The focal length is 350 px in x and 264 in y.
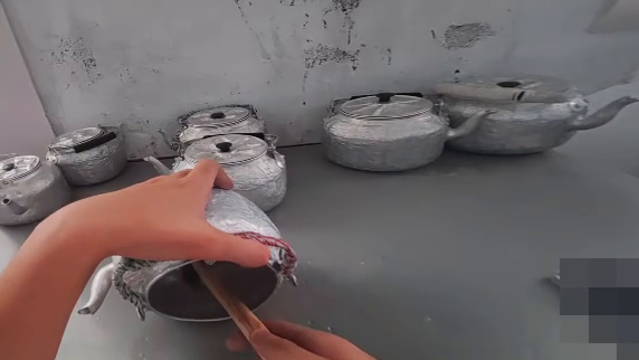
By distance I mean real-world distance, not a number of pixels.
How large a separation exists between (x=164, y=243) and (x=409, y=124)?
43.2cm

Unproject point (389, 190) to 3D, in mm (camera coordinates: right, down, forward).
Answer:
(79, 17, 549)

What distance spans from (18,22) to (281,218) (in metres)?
0.59

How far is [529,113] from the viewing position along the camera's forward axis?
591 mm

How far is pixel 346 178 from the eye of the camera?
0.58 meters

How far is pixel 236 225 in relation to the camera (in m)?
0.26

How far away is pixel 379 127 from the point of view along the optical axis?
1.780ft

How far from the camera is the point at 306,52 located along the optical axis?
0.61 meters

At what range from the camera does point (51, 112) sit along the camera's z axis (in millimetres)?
547

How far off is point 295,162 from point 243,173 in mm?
221

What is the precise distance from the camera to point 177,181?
0.24m

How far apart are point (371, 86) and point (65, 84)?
0.53 m

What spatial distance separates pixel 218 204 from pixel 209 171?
35mm

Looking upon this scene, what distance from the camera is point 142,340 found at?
0.29 metres

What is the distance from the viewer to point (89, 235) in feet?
0.53

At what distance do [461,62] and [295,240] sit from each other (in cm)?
46.7

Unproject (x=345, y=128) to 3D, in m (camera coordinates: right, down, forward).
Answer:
(0.032, -0.092, 0.554)

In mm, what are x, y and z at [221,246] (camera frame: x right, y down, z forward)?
(-49, 50, 198)
